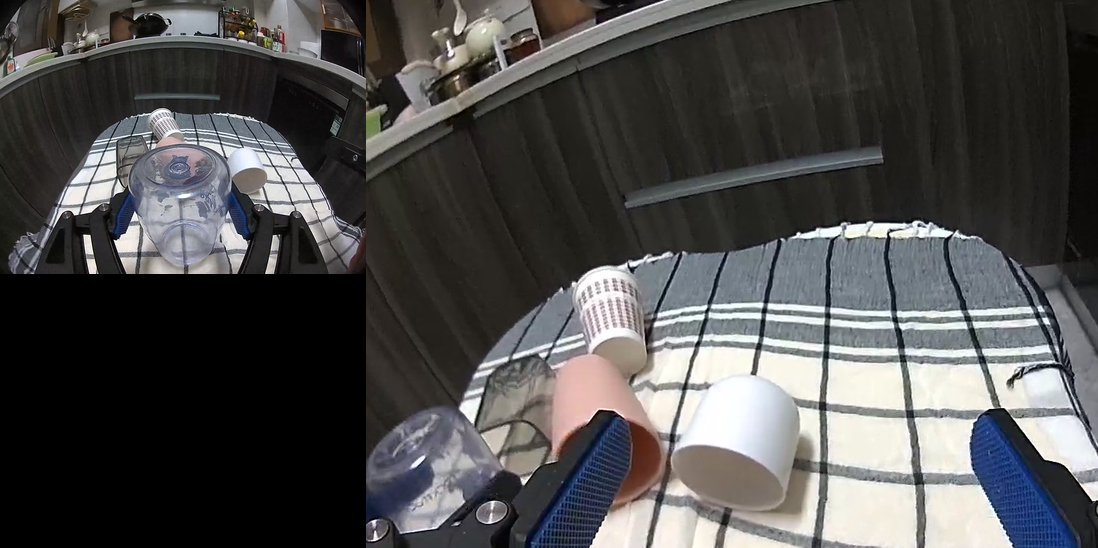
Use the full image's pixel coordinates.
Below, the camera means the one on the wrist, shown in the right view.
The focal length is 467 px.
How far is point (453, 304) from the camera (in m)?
0.874
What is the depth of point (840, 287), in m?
0.442
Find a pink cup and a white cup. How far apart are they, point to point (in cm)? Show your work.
Pink cup: pixel (591, 387), depth ≈ 28.9 cm
White cup: pixel (739, 444), depth ≈ 23.2 cm
Difference across the image ≈ 11.1 cm
Depth difference = 28.9 - 23.2 = 5.7 cm
Straight-line distance = √(difference across the image² + depth difference²) = √(11.1² + 5.7²) = 12.5 cm
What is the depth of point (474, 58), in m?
1.179
